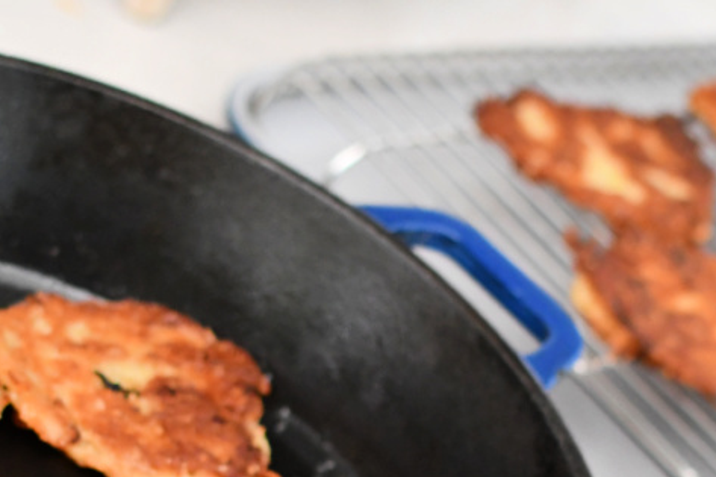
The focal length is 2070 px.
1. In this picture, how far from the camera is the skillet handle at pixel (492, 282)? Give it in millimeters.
606
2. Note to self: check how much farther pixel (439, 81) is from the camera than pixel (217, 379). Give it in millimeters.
172
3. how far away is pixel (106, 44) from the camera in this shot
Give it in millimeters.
707
